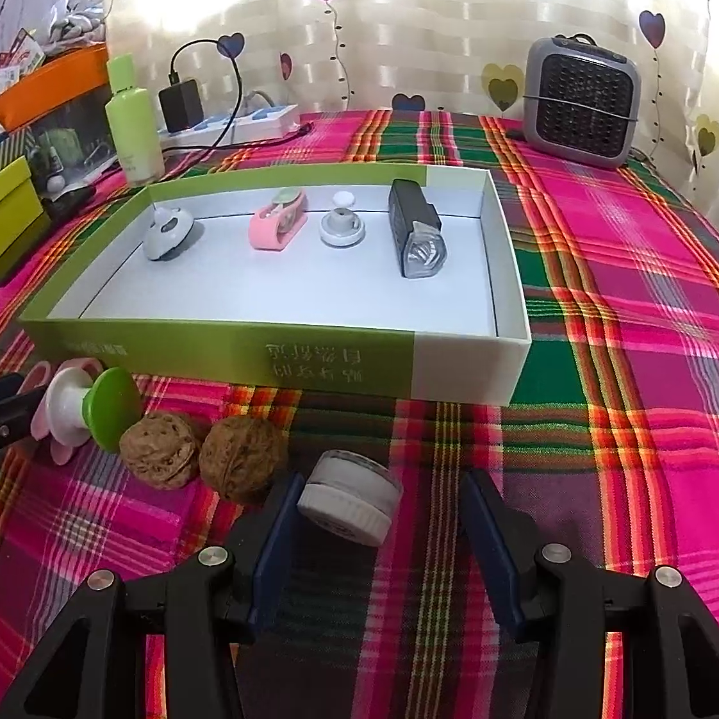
Q1. Panning a tight window horizontally from the grey heater toward the green-and-white spool: is that a pan to the left or right?
A1. left

Q2. If this photo were printed on thin paper and viewed from the back against a light, which side would the grey heater be on, left or right?
A2. left

Q3. If the camera focused exactly on the grey heater, would the green-and-white spool be blurred because it lies behind the focus or in front of the focus?
A3. in front of the focus

Q4. If a lamp at the camera lit two equally pale objects, which would get more light, the black flashlight or the green-and-white spool?
A4. the green-and-white spool

Q5. Assuming the lens faces north, is the black flashlight east or west of the green-and-white spool?
A5. east

